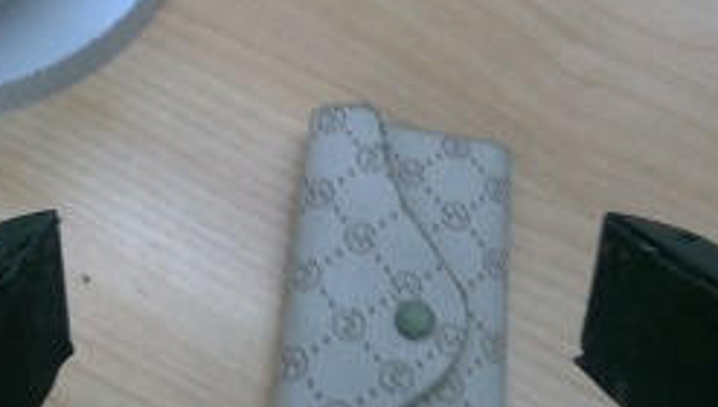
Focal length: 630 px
the point at (178,18) z distance from camera (inches): 8.4
the point at (175,213) distance to camera (inches): 7.6
nearer of the point at (274,126) and the point at (678,85): point at (274,126)
distance camera to the point at (231,56) (inches): 8.4
